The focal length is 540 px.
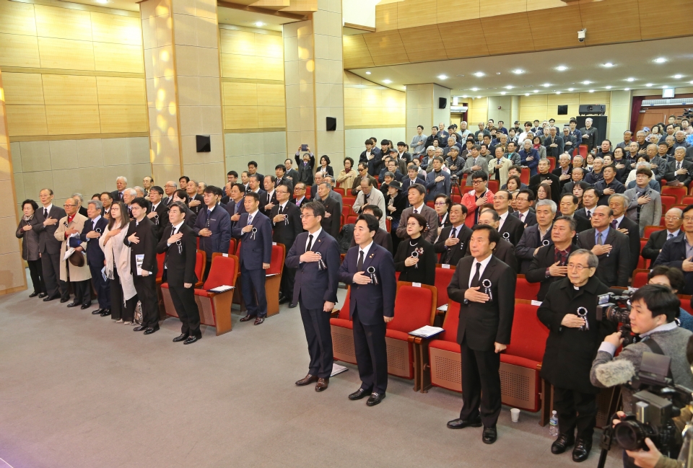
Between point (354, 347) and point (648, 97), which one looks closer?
point (354, 347)

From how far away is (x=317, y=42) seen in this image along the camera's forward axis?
43.3 feet

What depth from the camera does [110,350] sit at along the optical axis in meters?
6.05

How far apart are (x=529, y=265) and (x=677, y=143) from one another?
742cm

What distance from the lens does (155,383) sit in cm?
513

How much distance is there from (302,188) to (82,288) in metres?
3.49

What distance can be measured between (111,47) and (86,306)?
6.46 metres

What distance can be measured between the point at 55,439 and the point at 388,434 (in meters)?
2.59

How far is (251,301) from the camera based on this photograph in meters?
6.89

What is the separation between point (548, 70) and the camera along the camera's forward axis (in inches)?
640

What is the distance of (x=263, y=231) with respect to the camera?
21.5 ft

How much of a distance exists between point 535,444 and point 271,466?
1867 millimetres

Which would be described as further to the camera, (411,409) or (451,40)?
(451,40)

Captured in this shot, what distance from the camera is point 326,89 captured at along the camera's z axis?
533 inches

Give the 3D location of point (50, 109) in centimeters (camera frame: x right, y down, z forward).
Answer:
(-582, -245, 1065)

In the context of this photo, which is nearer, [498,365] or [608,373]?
[608,373]

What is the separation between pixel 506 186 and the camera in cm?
812

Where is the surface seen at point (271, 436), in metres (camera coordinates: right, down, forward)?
(-0.57, 1.54, 4.11)

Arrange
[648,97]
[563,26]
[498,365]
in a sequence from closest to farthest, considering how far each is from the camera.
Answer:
[498,365] → [563,26] → [648,97]

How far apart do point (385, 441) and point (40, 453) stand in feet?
8.45

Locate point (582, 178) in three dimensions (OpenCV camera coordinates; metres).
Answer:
(3.44, -0.81, 7.92)

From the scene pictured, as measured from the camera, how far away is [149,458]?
12.8 ft

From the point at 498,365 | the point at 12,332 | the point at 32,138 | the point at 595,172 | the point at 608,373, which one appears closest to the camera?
the point at 608,373
